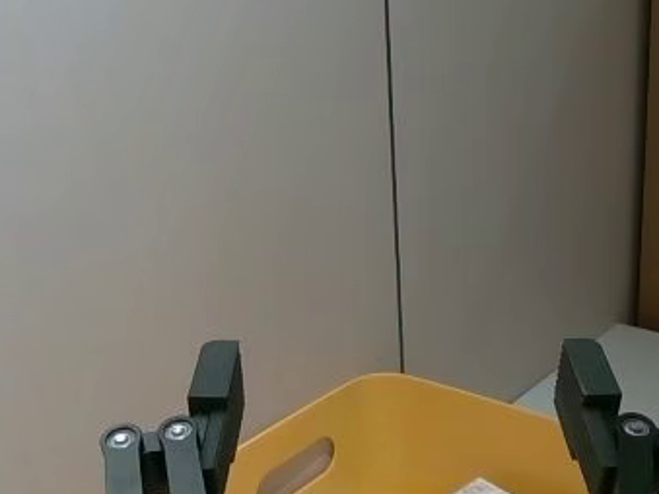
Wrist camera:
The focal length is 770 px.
Identify the one closer to the camera: the surface at <525, 302> or the surface at <399, 78>.
=> the surface at <399, 78>
How far from the camera would you say the surface at <70, 135> is?
=> 39.7 centimetres
Find the real distance, not the image one, between the surface at <584, 98> and the surface at <183, 37>.
=> 49.4 centimetres
Depth reading at the surface at <183, 37>?
=> 43.3 centimetres
How far are the surface at <525, 302> and the surface at <70, 135> from each other?
=> 50.7 centimetres
